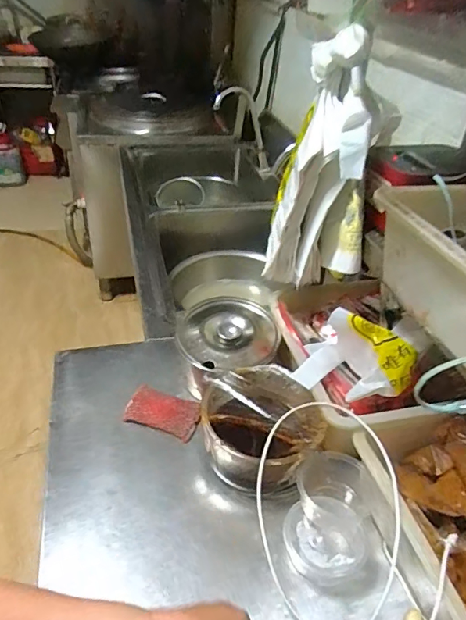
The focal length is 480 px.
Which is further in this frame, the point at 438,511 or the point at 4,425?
the point at 4,425

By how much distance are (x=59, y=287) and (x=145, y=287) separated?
149.6 cm

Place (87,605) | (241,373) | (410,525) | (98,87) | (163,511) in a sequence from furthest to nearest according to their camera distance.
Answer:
(98,87) > (241,373) > (163,511) > (410,525) > (87,605)

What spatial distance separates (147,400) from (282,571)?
339 millimetres

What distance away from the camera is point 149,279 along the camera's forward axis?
1.08 meters

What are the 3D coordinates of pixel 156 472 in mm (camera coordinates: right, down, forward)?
(-112, 238, 700)

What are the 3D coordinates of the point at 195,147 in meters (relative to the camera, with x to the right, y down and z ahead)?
(-0.152, -0.652, 1.908)

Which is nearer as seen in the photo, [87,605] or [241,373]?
[87,605]

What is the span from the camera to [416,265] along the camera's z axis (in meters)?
0.55

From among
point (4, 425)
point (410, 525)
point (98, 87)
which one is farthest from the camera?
point (98, 87)

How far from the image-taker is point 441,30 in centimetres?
71.5

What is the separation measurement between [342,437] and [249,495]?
0.503 feet

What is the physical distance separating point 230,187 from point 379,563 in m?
1.39

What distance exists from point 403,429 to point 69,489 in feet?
1.57

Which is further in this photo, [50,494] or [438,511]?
[50,494]

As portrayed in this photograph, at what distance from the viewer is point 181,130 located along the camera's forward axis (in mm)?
1913

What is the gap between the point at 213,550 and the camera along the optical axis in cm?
62.3

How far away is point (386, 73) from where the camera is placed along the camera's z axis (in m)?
1.04

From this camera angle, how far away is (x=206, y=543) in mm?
629

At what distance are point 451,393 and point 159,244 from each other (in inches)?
37.94

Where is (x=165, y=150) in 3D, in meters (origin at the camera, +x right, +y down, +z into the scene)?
(-0.264, -0.625, 1.865)

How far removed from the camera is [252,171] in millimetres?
1754

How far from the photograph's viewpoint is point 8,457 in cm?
157.4
